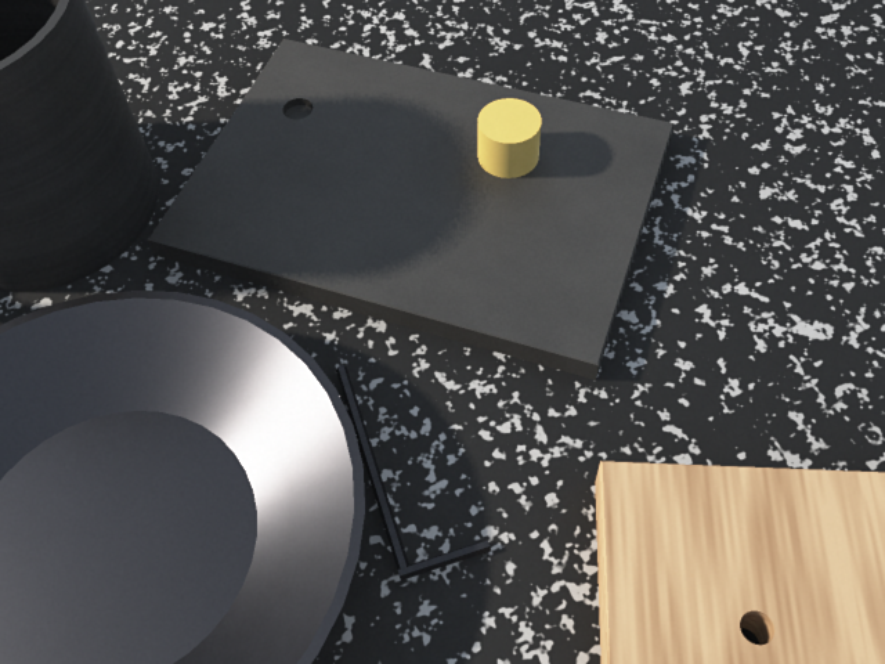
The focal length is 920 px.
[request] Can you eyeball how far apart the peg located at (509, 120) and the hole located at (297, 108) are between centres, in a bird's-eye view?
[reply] 8.4 cm
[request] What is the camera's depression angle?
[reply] 56°
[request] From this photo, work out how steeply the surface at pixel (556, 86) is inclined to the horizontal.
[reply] 0°
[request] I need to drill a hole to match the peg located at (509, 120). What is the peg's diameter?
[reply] 2.2 cm
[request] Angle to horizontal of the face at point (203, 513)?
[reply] 0°
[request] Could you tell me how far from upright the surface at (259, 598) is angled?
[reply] 62°
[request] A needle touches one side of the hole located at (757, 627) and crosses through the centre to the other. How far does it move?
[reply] 0.9 cm
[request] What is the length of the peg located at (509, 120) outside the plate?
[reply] 1.7 cm
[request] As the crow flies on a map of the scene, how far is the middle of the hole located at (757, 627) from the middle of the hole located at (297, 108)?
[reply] 24.1 cm
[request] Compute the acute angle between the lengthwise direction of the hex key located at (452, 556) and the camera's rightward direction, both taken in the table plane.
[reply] 72°
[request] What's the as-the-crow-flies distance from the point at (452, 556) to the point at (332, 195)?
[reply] 13.7 cm
